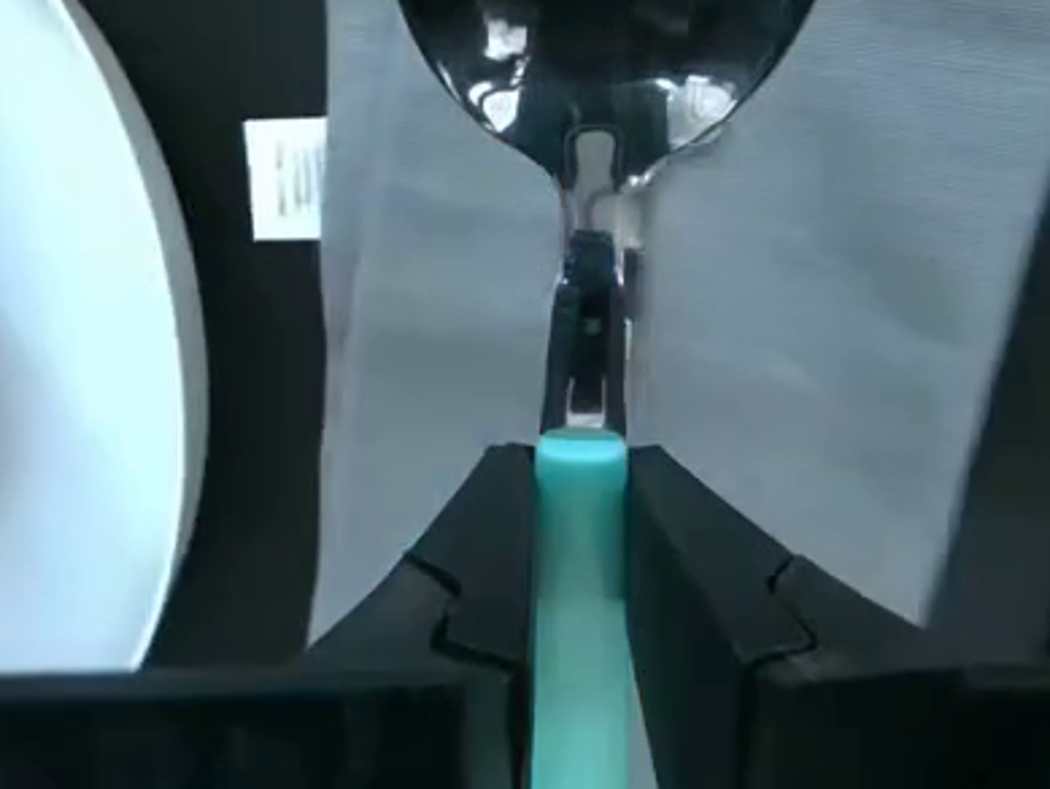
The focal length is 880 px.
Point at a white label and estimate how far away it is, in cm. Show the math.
Position in the image: (284, 141)
Opposite edges: (284, 120), (284, 239)
Apparent size = 239 - 120 = 119 px
True size ≈ 2.5 cm
Depth = focal length * true size / apparent size = 880 * 2.5 / 119 = 18.5 cm
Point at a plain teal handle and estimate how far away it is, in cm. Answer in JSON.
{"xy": [578, 752], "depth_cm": 9.6}
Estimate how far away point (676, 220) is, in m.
0.161
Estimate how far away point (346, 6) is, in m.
0.173
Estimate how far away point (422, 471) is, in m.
0.186
